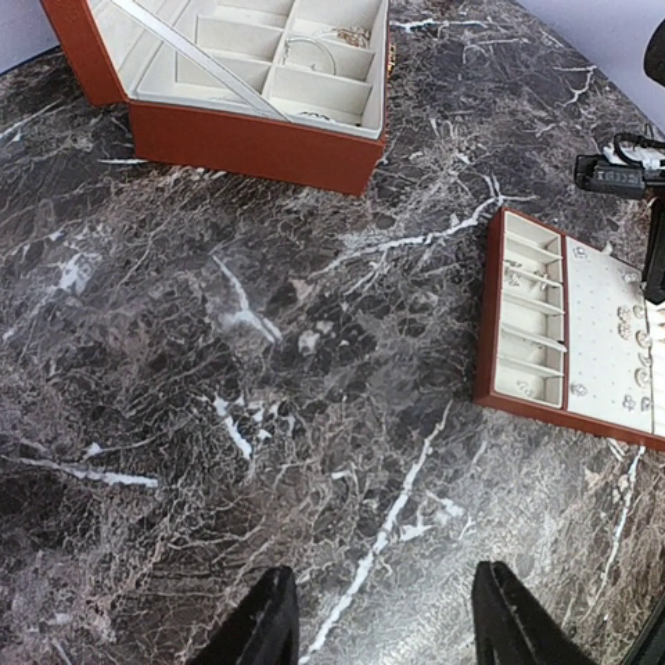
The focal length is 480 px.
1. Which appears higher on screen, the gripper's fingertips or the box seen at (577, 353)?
the box seen at (577, 353)
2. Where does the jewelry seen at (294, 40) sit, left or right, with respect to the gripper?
left
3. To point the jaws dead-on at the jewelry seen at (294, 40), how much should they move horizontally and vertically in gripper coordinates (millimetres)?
left 75, then up 174
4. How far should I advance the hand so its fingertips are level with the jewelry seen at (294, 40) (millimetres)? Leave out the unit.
359
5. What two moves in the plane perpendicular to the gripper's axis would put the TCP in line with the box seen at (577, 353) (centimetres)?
right 14.0, then down 5.6
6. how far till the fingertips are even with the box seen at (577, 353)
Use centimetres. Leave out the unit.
22.5
